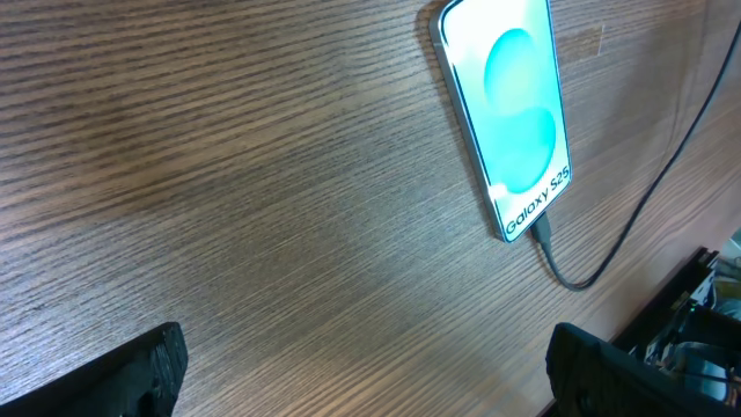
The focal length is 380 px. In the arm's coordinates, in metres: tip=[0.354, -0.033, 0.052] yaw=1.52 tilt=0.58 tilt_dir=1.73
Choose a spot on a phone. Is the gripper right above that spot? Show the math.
Phone: pixel (492, 34)
Spot straight below the gripper: (276, 245)
Offset right in the image ≈ 0.105 m
Offset up in the image ≈ 0.082 m
Image right, in the arm's axes = (cos(yaw), sin(yaw)) = (cos(1.52), sin(1.52)) = (0.051, 0.999)
Image up, in the arm's axes = (-sin(yaw), cos(yaw)) = (-0.999, 0.051)
Move = offset right × image right + offset up × image up = 0.105 × (0.051, 0.999) + 0.082 × (-0.999, 0.051) = (-0.077, 0.109) m
New position = tip + move = (0.354, -0.033) + (-0.077, 0.109) = (0.277, 0.076) m
Distance to move = √((-0.077)² + 0.109²) = 0.133 m
Lined up (within 0.02 m)? 0.133 ≥ 0.02, so no
